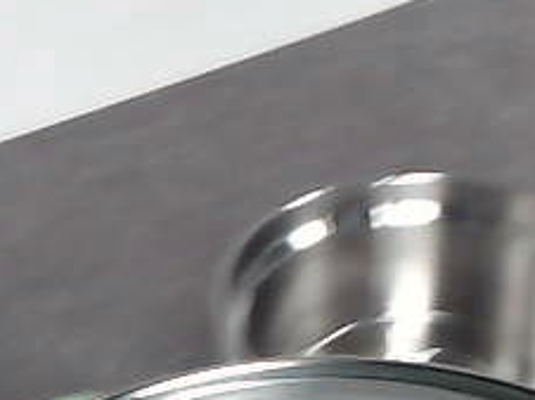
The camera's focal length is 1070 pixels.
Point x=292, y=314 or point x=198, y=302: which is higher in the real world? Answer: point x=292, y=314
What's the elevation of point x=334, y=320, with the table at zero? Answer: around 0.097 m
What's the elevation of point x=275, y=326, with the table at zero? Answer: around 0.110 m
